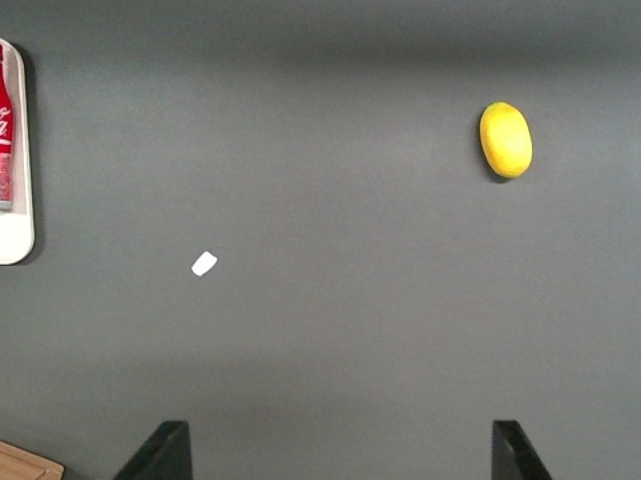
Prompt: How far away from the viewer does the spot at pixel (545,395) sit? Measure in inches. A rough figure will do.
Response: Its depth is about 23 in.

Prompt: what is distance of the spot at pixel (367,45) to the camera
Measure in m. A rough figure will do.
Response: Approximately 0.56 m.

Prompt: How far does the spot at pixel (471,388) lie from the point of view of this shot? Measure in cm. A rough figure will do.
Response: 58 cm, roughly.

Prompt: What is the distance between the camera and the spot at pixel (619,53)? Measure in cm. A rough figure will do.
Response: I'd say 54 cm.

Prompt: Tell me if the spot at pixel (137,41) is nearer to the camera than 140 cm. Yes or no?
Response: Yes.

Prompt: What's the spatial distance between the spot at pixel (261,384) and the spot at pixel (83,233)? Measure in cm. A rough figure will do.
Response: ~25 cm

